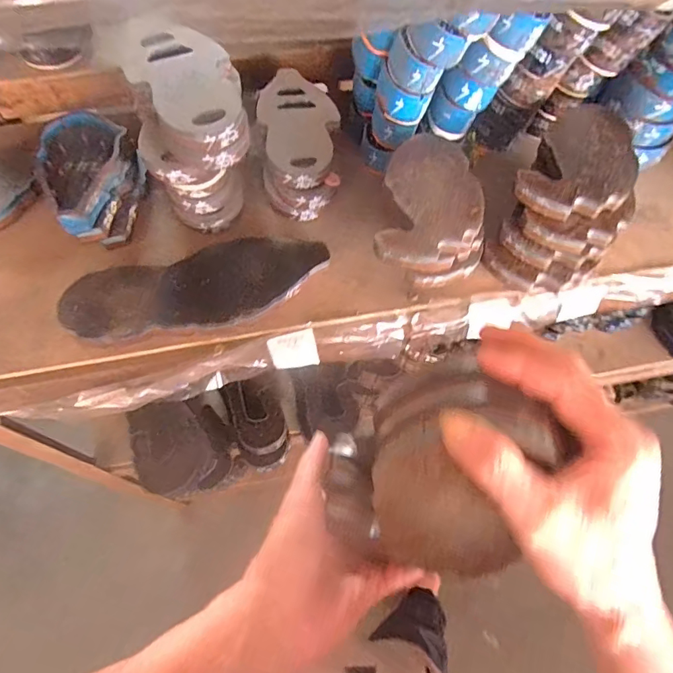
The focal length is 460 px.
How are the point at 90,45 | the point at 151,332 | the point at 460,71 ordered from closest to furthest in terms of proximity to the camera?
the point at 151,332
the point at 460,71
the point at 90,45

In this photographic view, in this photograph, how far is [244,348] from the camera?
50.7cm

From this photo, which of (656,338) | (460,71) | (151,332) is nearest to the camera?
(151,332)

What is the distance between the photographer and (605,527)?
212 mm

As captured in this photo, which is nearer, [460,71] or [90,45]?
[460,71]

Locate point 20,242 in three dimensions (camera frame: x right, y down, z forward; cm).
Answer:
(-37.5, -11.2, 54.8)

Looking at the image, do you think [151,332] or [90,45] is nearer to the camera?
[151,332]

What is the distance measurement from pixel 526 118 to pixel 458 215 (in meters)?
0.26

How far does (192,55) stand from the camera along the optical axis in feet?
1.64

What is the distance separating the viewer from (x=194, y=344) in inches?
19.12

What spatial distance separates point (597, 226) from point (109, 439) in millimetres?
816

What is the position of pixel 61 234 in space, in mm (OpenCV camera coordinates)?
(-317, -118, 535)

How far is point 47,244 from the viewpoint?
53.8 cm

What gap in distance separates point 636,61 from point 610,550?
0.61 m

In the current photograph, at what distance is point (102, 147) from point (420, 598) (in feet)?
3.45

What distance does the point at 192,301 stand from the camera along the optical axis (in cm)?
50.0

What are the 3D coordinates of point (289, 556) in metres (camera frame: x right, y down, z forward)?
(-0.029, 0.137, 0.288)

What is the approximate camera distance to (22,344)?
1.577 ft

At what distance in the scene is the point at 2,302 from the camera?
0.50 meters

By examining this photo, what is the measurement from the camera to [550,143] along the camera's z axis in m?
0.53

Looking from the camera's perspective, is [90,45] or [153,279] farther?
[90,45]

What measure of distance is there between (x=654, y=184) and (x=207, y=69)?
585 millimetres

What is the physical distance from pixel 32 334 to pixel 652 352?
106.1cm
